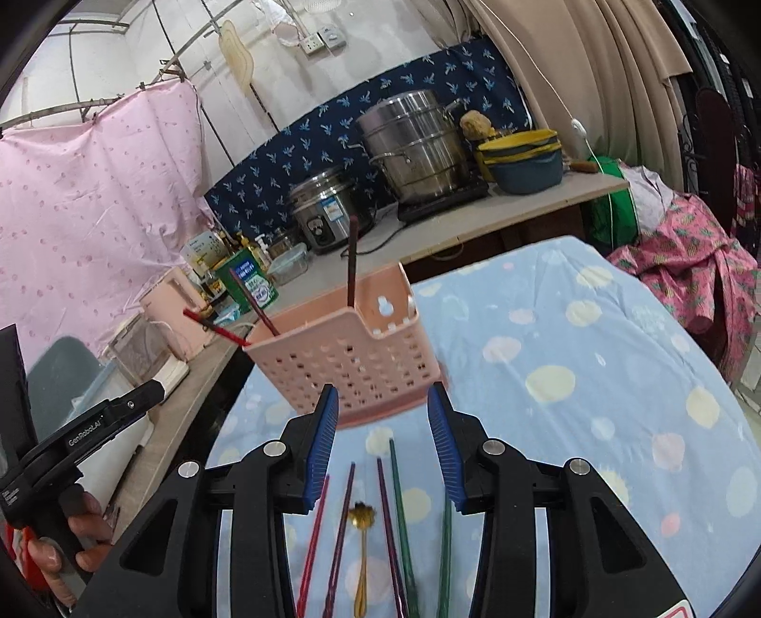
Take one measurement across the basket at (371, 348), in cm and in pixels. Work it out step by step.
Physical size: about 15.6 cm
Edges: (318, 296), (371, 421)
Size in pixels = sqrt((371 - 318)^2 + (421 - 296)^2) = 136 px
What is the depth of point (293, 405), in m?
0.332
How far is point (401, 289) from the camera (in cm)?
31.4
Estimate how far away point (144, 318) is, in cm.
63.1
